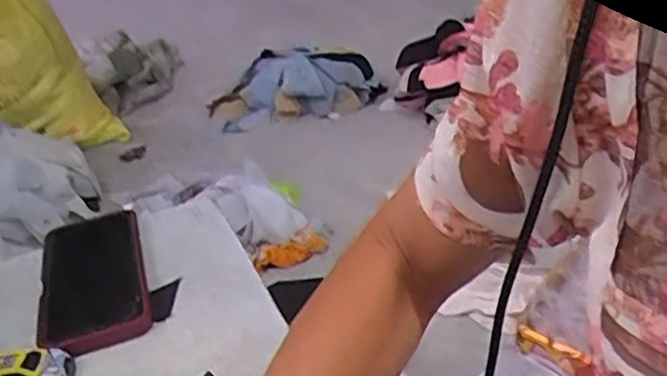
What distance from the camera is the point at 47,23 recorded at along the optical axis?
1848 millimetres

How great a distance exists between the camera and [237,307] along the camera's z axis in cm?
50.0

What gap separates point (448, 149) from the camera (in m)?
0.34

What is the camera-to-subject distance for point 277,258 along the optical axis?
4.115 ft

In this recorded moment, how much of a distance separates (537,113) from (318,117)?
4.758 ft

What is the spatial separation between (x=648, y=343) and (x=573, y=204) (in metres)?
0.07

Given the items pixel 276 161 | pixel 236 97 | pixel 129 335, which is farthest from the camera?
pixel 236 97

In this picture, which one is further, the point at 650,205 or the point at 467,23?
the point at 467,23

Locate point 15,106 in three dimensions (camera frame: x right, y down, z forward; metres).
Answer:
(-0.784, -0.200, 1.687)

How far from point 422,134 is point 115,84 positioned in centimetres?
94.7

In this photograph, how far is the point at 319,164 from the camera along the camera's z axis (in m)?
1.53

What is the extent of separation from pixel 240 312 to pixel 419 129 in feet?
4.00

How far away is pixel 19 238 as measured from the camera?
1.26 meters

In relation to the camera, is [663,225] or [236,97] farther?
[236,97]

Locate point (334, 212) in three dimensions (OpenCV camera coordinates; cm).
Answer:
(0.3, 5.0, 136.2)

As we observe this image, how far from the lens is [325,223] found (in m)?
1.35

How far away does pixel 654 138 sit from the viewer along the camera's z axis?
0.23m

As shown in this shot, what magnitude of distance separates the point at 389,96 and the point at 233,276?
4.252ft

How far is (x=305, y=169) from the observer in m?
1.49

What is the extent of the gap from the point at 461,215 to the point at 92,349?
11.28 inches

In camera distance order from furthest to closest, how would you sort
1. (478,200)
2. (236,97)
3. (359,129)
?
(236,97), (359,129), (478,200)

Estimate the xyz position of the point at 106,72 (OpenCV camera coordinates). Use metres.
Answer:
(-0.666, -0.338, 2.007)
